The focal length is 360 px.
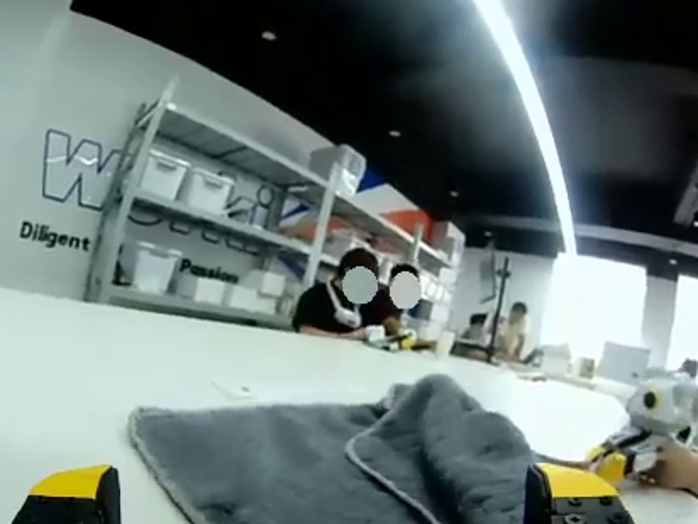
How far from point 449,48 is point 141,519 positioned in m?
2.92

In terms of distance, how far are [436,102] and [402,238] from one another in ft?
5.53

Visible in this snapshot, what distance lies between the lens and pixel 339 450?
0.847 ft

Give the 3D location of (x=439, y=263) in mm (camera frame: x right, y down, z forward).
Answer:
(1307, 4, 5085)

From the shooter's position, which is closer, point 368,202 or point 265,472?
point 265,472

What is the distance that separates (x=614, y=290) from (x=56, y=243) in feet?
23.04

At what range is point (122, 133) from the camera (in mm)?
2116

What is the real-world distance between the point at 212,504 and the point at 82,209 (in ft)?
8.39

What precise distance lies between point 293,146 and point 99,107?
1916 millimetres

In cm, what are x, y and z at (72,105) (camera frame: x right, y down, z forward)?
(-185.1, -118.0, 176.5)

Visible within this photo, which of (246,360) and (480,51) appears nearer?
(246,360)

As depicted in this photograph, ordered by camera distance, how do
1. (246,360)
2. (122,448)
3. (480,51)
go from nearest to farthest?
(122,448), (246,360), (480,51)

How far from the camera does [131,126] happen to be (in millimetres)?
2163

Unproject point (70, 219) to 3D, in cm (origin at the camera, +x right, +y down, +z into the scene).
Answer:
(-186.2, -36.6, 189.1)

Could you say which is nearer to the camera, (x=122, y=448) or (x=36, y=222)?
(x=122, y=448)

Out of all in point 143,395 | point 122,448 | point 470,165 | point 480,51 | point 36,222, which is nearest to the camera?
point 122,448

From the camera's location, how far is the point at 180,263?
2612 mm

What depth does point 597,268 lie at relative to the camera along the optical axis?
5.09 m

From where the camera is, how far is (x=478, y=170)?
4.15 m

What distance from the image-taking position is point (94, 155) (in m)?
1.97

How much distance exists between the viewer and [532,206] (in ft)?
15.56

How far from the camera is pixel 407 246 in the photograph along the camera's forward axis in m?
4.51

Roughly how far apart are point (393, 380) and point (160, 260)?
72.14 inches
